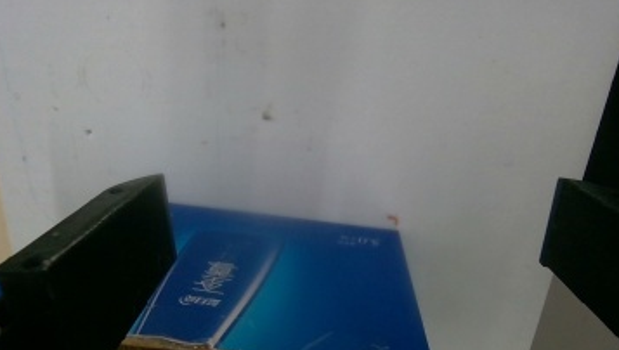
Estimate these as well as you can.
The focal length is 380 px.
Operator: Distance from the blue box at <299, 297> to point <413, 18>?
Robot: About 21 cm.
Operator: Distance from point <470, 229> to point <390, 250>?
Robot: About 8 cm.
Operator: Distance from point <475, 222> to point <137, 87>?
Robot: About 30 cm.
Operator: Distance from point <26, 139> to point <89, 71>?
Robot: About 9 cm.
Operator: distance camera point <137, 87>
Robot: About 30 cm.
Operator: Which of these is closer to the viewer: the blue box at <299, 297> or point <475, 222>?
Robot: The blue box at <299, 297>.
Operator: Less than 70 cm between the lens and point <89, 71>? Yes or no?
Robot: Yes.
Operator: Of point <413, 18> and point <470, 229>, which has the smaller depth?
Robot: Point <413, 18>.
